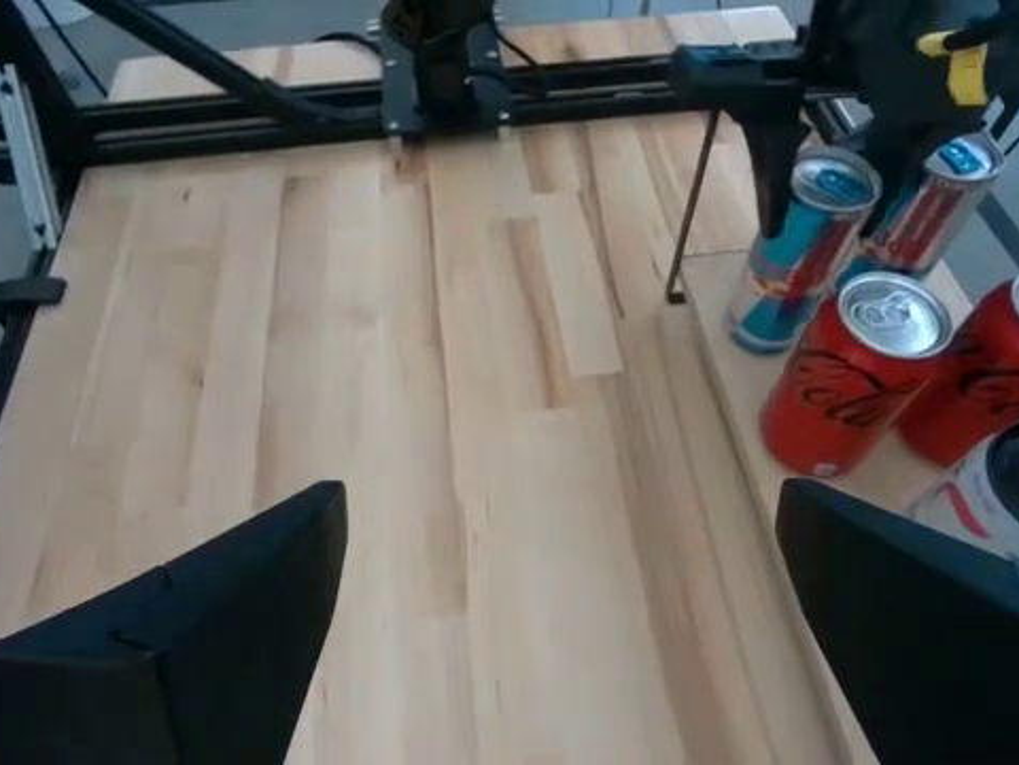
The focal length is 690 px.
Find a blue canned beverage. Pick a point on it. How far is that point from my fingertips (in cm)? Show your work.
Where the fingertips would meet: at (572, 503), depth ~ 10.9 cm
Blue canned beverage: at (835, 181), depth ~ 37.3 cm
Ahead = object depth - fingertip depth = 37.3 - 10.9 = 26.4 cm
Right of the fingertips ~ 17.0 cm
Down from the fingertips ~ -13.1 cm
Straight-line distance = sqrt(ahead**2 + right**2 + down**2) = sqrt(26.4**2 + 17.0**2 + (-13.1)**2) = 34.0 cm
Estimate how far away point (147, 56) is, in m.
0.767
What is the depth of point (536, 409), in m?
0.505
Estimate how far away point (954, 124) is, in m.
0.326
